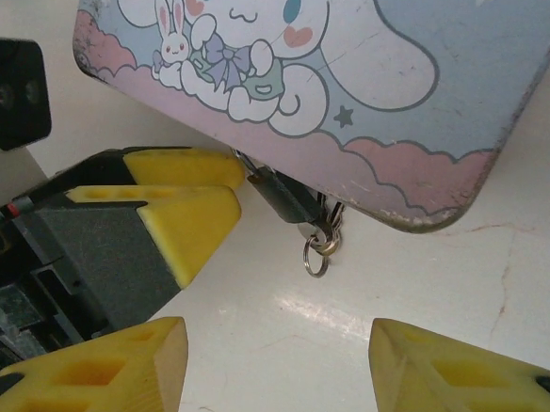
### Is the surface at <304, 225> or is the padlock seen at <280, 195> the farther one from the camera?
surface at <304, 225>

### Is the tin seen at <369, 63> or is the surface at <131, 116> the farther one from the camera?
surface at <131, 116>

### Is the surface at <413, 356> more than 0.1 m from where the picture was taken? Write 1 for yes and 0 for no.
0

